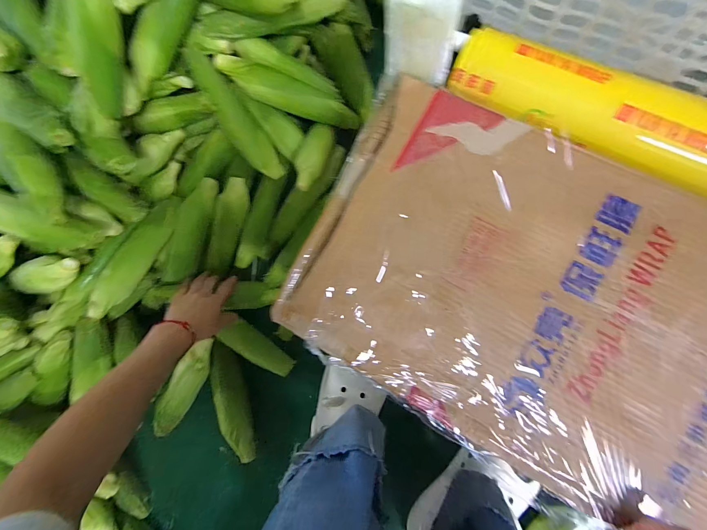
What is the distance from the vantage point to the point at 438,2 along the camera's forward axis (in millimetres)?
265

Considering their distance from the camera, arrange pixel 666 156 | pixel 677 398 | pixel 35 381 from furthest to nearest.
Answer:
pixel 35 381
pixel 666 156
pixel 677 398

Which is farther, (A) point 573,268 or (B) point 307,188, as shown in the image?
(B) point 307,188

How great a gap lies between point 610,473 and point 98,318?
2.298 ft

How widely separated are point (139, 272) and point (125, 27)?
1.224ft

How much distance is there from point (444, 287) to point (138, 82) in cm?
56.5

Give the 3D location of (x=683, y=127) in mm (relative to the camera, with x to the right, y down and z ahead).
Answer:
(340, -142, 316)

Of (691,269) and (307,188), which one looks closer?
(691,269)

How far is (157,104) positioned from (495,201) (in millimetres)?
561

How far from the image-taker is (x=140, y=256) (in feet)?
1.781

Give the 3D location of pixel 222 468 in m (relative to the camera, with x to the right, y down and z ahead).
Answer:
(-0.263, 0.410, 0.623)

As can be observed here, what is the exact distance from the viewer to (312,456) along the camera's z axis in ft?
1.157

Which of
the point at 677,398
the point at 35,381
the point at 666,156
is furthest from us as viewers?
the point at 35,381

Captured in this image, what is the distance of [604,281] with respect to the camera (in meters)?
0.306

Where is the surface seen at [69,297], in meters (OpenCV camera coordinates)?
(-0.474, 0.054, 0.516)

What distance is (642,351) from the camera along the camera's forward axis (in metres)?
0.295

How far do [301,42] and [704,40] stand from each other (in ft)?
2.046

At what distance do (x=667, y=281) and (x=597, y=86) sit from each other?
0.702 ft

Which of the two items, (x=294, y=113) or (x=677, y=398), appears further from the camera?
(x=294, y=113)

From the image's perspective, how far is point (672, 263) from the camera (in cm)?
29.7

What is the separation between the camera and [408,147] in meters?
0.338

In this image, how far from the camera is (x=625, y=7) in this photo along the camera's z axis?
329 mm

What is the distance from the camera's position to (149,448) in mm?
624
